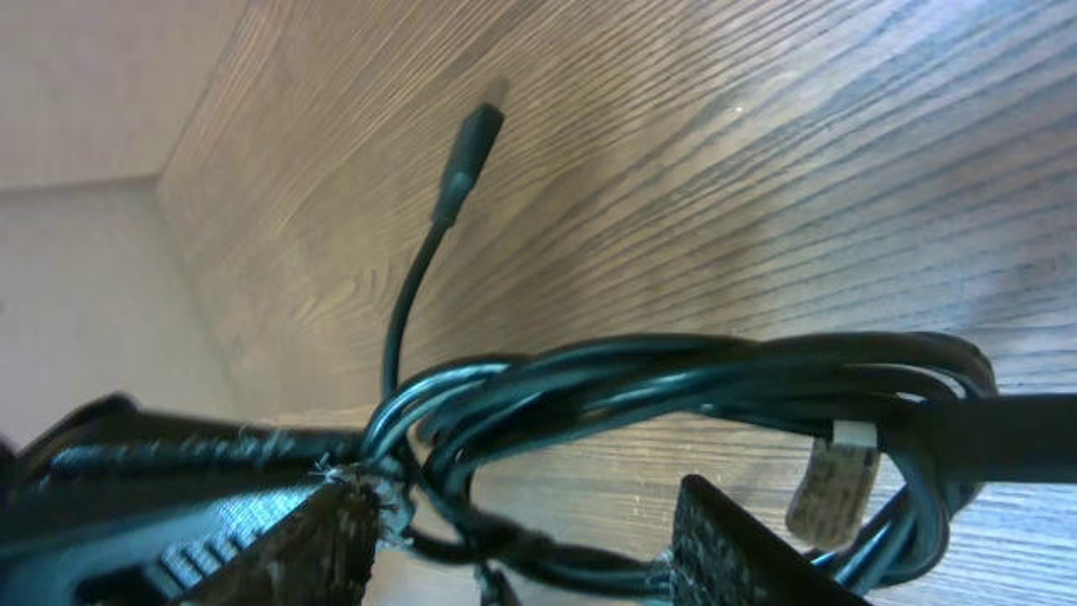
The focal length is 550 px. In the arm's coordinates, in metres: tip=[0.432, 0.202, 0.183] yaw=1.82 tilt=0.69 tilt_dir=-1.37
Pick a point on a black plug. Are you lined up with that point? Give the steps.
Black plug: pixel (480, 127)
Going straight down, the gripper lands at: (629, 417)
Gap right in the image ≈ -0.196 m
Gap up in the image ≈ 0.037 m
Image right, in the arm's axes = (cos(yaw), sin(yaw)) = (cos(1.82), sin(1.82)) = (-0.247, 0.969)
Image up, in the arm's axes = (-sin(yaw), cos(yaw)) = (-0.969, -0.247)
Move = gap right × image right + gap up × image up = -0.196 × (-0.247, 0.969) + 0.037 × (-0.969, -0.247) = (0.013, -0.199) m
New position = tip + move = (0.432, 0.202) + (0.013, -0.199) = (0.445, 0.003) m
Distance to move = √(0.013² + (-0.199)²) = 0.199 m
Lined up (within 0.02 m)? 0.199 ≥ 0.02, so no
